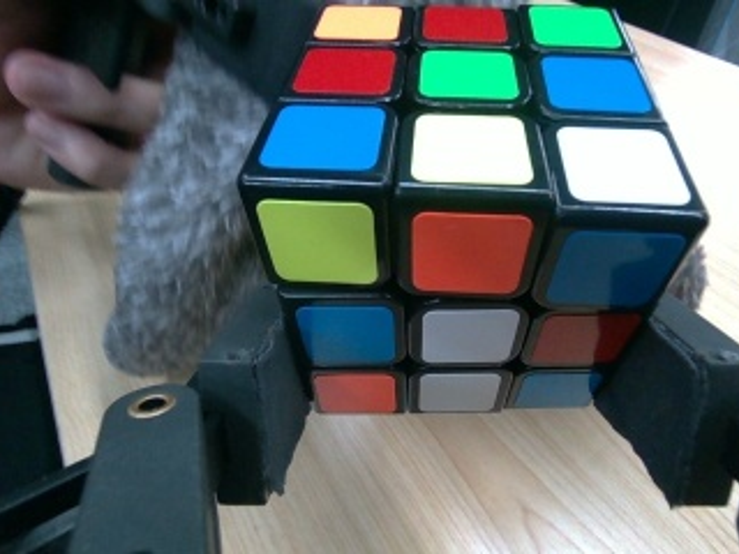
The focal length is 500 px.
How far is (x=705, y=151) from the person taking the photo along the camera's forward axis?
1.119 ft

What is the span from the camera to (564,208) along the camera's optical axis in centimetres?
6.2

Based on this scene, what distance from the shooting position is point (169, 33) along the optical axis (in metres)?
0.167

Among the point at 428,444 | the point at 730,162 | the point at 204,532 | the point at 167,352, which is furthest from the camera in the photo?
the point at 730,162

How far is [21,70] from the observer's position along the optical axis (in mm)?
161

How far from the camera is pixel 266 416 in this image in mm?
71

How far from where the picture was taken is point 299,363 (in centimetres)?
8.9

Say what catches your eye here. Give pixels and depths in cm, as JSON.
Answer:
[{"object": "scrambled puzzle cube", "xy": [467, 208], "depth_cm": 6.4}]

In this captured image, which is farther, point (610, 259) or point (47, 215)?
point (47, 215)

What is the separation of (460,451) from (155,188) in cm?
13.6

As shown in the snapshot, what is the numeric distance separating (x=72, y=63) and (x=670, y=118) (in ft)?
1.306

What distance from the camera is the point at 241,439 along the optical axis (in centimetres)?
7.0

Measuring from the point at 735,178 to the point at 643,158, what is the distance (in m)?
0.331

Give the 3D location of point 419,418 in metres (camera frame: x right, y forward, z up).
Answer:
(0.020, 0.196, -0.056)

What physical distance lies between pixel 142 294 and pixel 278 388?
84 millimetres

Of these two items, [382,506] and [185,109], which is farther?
[382,506]

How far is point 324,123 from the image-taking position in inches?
2.79

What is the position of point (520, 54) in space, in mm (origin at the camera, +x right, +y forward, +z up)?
(25, 80, 37)
